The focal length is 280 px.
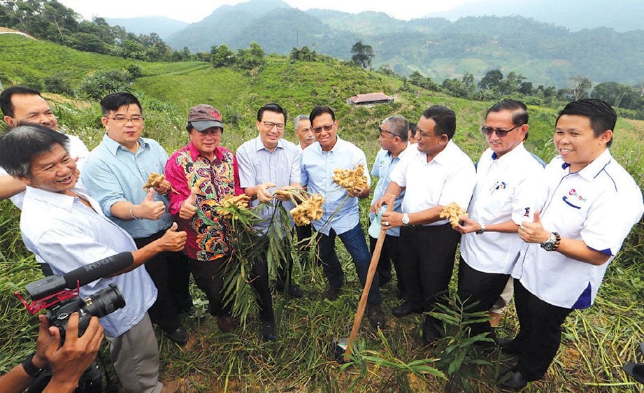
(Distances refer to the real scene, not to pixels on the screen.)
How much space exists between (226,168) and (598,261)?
2.87 metres

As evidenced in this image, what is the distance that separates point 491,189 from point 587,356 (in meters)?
2.09

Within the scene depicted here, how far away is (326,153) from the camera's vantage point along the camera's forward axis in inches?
122

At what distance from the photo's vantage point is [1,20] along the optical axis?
164 ft

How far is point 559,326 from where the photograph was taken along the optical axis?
7.14 feet

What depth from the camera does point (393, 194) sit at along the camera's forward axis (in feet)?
9.82

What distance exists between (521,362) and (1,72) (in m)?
42.4

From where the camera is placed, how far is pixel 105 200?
7.84 ft

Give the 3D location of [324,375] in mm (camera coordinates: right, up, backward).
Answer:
(26, -1691, -2654)

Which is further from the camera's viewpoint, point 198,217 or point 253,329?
point 253,329

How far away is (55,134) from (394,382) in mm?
3171

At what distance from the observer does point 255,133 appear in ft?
37.7

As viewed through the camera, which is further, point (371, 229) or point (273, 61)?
point (273, 61)

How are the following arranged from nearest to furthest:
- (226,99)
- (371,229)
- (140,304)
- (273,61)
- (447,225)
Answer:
(140,304), (447,225), (371,229), (226,99), (273,61)

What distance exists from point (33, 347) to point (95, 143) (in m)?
5.58

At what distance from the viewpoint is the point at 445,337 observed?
2.45 m

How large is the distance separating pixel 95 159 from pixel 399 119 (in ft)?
10.1

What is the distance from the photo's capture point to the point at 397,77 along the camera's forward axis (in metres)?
73.0

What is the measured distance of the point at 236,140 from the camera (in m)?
9.23

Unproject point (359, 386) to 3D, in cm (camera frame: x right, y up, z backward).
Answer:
(34, -172, -255)

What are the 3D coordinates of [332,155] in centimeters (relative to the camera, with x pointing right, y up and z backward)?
(11, 45, -308)

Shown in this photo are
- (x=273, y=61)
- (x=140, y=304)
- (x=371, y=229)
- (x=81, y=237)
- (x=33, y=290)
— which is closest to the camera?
(x=33, y=290)

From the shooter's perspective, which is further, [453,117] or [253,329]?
[253,329]
